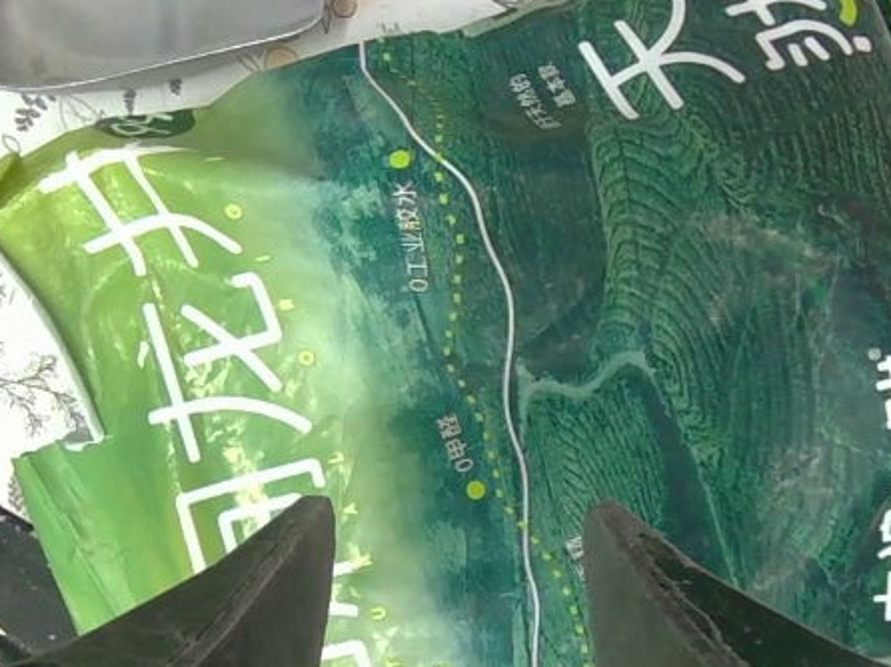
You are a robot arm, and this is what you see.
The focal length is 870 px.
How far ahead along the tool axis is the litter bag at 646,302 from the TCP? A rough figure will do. 7 cm
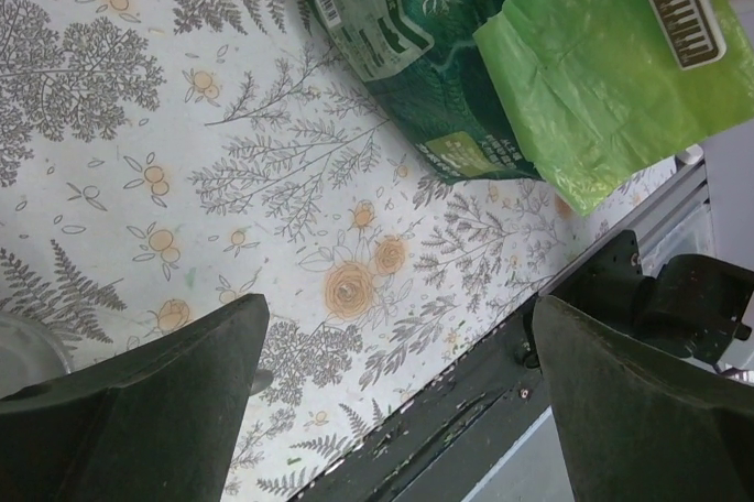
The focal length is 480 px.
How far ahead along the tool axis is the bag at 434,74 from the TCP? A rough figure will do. 16 cm
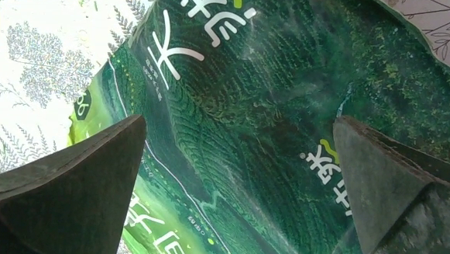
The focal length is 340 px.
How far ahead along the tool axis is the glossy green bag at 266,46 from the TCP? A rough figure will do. 4 cm
